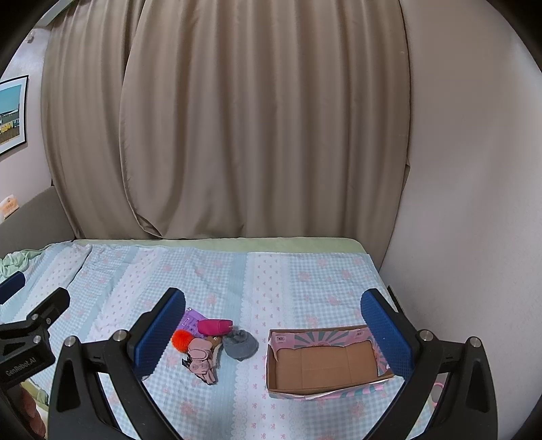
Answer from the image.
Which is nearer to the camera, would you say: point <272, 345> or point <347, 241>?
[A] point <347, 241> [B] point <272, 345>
B
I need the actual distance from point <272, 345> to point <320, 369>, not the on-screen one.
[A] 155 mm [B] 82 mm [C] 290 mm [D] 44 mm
A
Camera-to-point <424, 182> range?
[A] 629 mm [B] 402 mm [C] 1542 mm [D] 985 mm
A
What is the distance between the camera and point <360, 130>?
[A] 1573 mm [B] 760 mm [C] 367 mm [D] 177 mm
B
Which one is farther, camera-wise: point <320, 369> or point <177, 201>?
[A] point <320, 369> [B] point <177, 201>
B
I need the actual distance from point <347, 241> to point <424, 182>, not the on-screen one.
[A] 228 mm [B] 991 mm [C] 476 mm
C
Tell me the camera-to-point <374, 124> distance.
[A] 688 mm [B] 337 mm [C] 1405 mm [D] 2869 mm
A
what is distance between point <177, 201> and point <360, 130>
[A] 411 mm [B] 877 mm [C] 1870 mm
B
